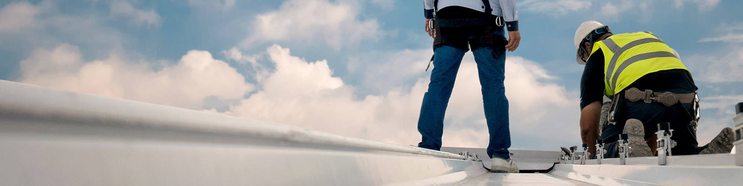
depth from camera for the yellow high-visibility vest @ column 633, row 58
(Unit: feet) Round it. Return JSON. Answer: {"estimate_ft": 11}
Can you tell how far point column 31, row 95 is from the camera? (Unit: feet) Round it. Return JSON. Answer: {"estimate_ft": 3}
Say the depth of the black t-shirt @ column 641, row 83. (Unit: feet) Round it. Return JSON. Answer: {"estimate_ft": 11}
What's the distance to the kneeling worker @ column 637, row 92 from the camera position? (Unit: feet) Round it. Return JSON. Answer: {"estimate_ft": 10}
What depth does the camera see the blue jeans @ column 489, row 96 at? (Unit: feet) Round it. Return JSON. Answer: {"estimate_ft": 12}
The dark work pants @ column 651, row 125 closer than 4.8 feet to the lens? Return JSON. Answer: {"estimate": false}
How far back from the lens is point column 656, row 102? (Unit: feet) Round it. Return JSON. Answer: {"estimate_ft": 10}
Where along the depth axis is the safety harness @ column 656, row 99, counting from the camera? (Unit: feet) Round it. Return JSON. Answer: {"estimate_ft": 10}
